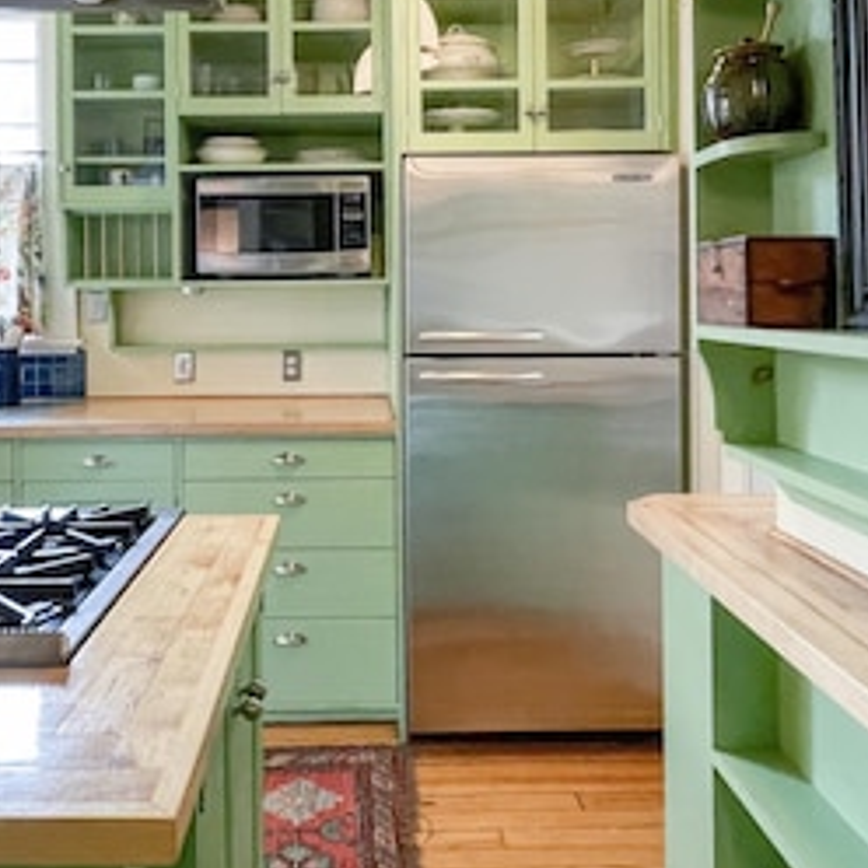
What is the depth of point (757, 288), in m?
1.38
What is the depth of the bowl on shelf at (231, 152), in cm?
328.5
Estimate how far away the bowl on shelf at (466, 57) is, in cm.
316.0
